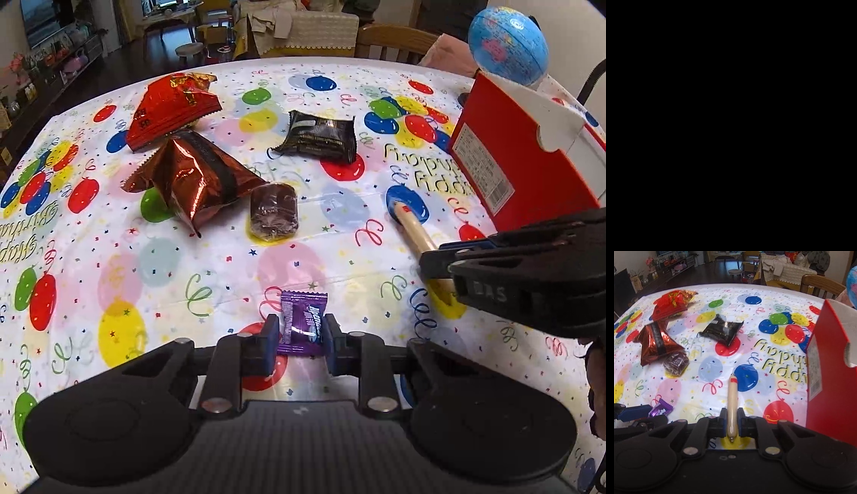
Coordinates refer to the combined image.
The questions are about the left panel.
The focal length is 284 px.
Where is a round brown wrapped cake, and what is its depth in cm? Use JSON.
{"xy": [273, 211], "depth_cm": 18.8}
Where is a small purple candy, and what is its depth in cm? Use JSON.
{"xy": [303, 321], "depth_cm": 15.9}
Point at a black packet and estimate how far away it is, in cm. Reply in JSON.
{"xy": [322, 135], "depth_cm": 23.8}
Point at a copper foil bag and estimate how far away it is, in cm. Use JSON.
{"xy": [197, 179], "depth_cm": 17.3}
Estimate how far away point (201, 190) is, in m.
0.173
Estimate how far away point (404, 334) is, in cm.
17.0
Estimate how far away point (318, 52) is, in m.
1.519
